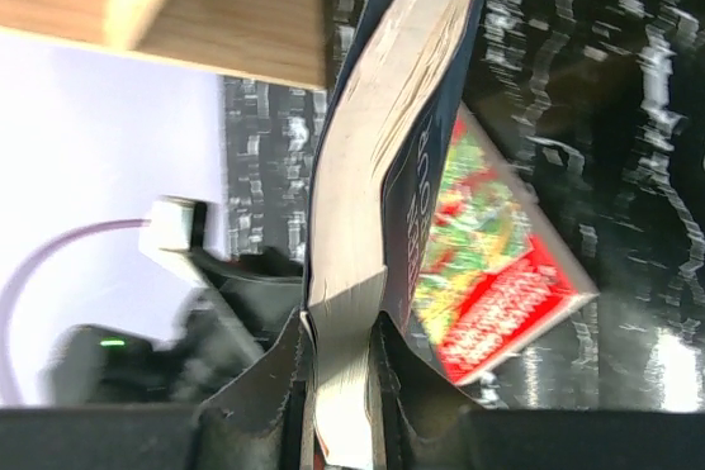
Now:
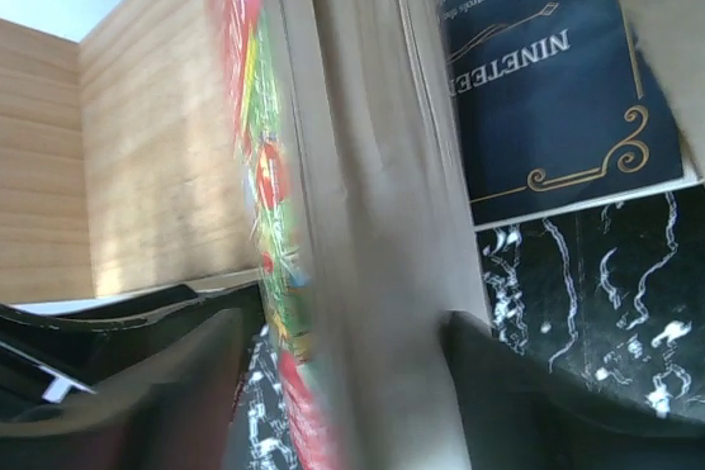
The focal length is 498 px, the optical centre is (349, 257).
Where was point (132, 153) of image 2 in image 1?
out of view
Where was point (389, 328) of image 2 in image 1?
out of view
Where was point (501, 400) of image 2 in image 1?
on the gripper
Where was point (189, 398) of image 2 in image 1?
on the gripper
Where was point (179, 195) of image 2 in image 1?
out of view
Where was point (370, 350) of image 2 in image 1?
out of view
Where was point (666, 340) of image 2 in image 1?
out of view
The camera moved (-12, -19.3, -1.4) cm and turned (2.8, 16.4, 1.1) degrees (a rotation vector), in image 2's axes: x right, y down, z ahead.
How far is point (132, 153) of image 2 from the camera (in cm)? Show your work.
In image 1: out of view, so can't triangulate
Depth by eye: about 32.9 cm
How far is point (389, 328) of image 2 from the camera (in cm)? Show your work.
In image 1: out of view, so can't triangulate
Depth by eye: about 14.0 cm
